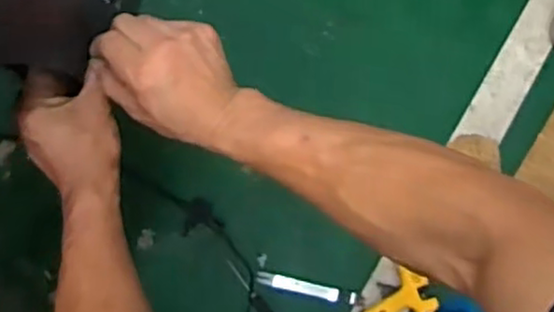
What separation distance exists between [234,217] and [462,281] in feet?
3.80

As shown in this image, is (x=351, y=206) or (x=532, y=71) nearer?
(x=351, y=206)

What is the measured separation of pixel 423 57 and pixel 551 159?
14.60 inches

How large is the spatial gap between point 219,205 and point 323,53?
0.45m

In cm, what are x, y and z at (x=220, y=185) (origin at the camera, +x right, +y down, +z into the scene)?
(-13.2, 6.5, 159.7)

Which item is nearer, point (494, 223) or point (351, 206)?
point (494, 223)

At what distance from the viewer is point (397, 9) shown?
1670mm

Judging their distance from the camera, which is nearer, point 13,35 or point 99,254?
point 13,35

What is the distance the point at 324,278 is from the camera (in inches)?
61.11

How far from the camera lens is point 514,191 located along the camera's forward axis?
42.0 centimetres

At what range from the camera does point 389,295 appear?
5.033ft

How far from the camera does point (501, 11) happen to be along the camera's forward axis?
167.6 centimetres

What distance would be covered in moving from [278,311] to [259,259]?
117 millimetres

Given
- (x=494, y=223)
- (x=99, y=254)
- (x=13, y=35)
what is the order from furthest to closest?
(x=99, y=254), (x=13, y=35), (x=494, y=223)

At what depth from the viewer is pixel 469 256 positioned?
0.44 meters

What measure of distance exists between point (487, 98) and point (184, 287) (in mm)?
836

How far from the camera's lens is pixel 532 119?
1.65m

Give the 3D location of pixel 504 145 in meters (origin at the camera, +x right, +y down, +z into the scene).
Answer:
(0.538, -0.029, 1.651)

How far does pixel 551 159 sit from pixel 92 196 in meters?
1.32

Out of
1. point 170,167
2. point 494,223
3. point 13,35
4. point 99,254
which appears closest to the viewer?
point 494,223

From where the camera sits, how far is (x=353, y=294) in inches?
61.42

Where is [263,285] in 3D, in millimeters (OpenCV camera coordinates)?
(-30, 280, 1560)

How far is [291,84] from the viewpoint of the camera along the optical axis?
5.528ft
